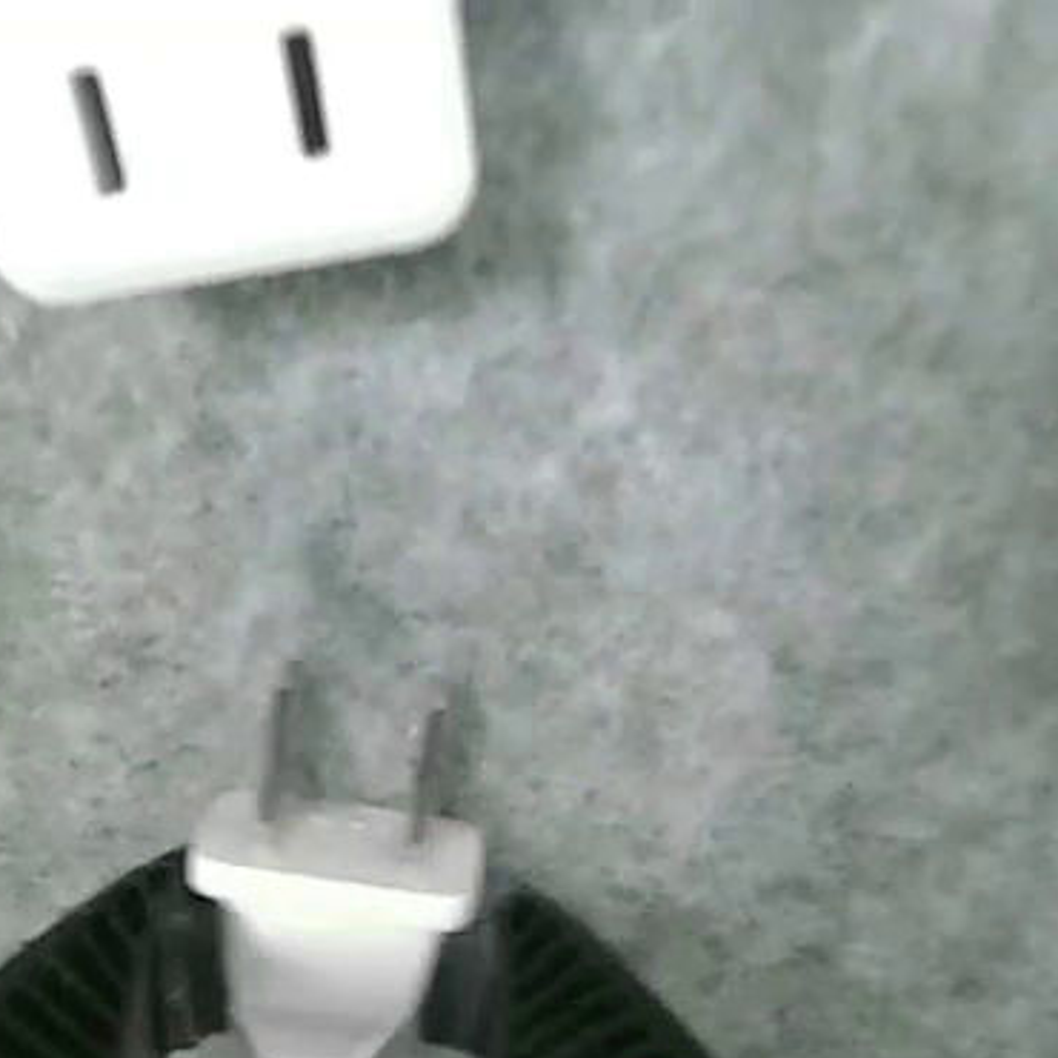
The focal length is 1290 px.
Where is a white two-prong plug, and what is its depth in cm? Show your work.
Location: (338, 896)
Edges: (187, 868), (428, 982)
Span in the image = √((428 - 187)² + (982 - 868)²) = 267 px
Physical span ≈ 2.3 cm
Depth = focal length · physical span / span in the image = 1290 · 2.3 / 267 = 11.1 cm
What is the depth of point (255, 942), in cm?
11.1
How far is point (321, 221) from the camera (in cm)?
7.6
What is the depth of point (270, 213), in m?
0.076
